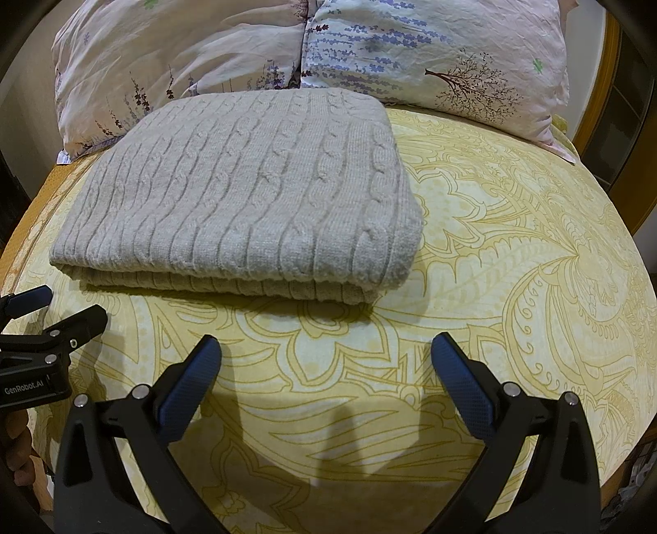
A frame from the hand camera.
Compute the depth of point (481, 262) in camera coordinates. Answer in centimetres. roughly 13.6 centimetres
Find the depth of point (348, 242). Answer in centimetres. roughly 8.9 centimetres
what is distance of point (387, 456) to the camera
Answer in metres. roughly 0.085 metres
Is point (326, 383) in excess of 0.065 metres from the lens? yes
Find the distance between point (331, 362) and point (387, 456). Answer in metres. roughly 0.052 metres
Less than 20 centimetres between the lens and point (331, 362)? yes
